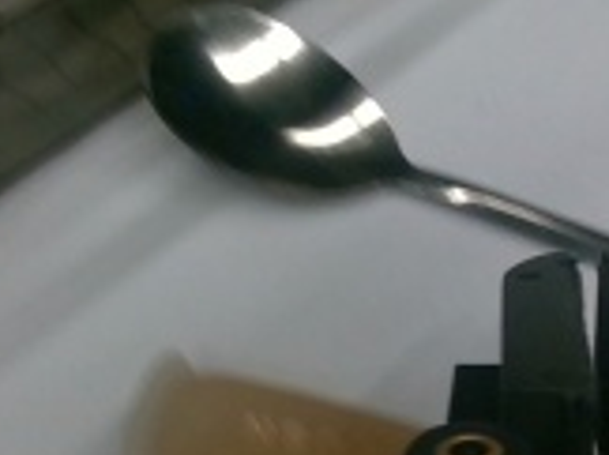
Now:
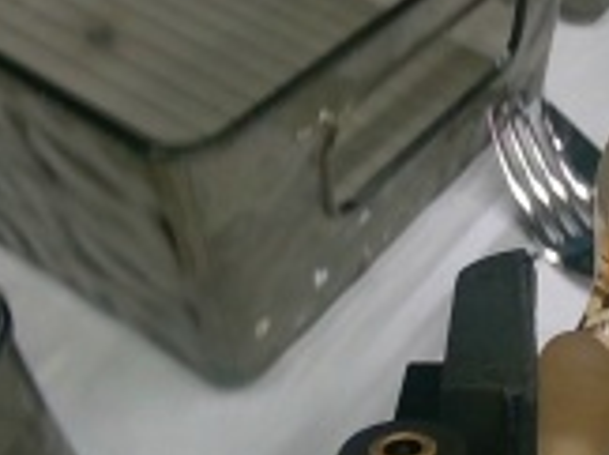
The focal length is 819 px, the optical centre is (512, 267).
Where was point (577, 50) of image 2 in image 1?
out of view
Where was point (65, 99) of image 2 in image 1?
out of view
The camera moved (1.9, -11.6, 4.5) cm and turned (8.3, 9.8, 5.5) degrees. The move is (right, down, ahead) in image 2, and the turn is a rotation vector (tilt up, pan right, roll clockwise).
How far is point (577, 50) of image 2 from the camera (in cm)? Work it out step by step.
Same point in image 1: out of view, so can't triangulate
Estimated depth ≈ 29.8 cm
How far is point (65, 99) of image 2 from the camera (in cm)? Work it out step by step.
Same point in image 1: out of view, so can't triangulate
Estimated depth ≈ 13.8 cm
